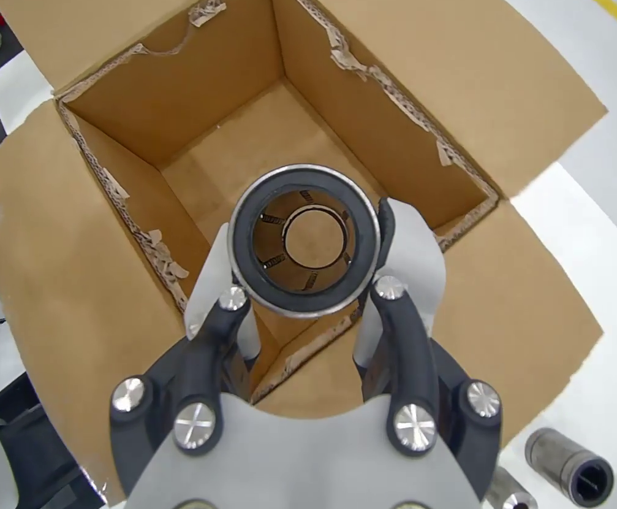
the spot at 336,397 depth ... 19.7 cm
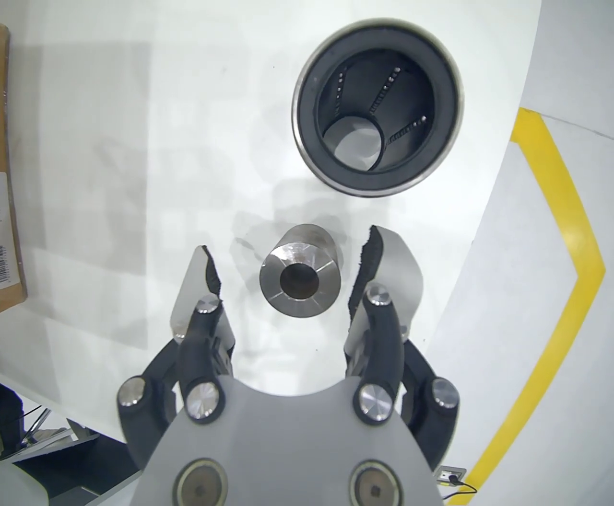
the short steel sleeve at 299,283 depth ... 10.6 cm
